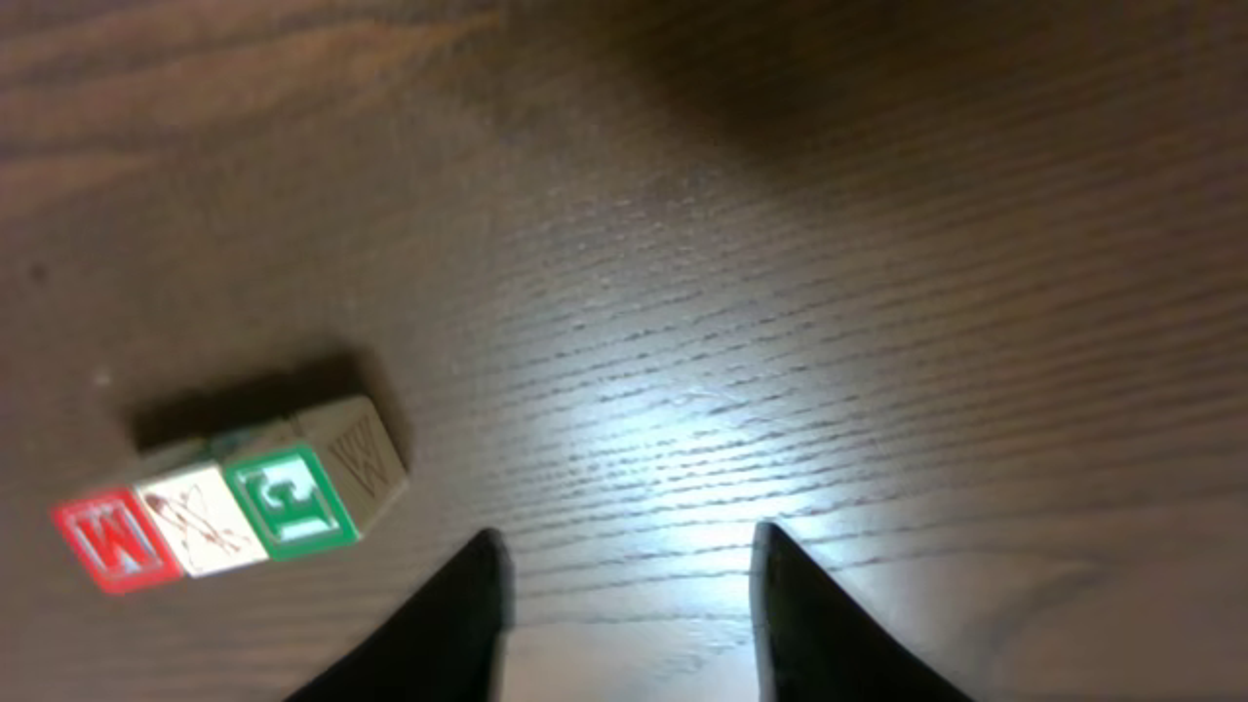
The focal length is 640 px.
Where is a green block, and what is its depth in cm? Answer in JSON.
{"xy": [279, 484], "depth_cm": 16.2}
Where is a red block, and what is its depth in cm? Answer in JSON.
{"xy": [110, 533], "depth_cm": 17.6}
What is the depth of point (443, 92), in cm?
15.3
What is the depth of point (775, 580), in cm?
7.9
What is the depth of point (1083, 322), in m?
0.150
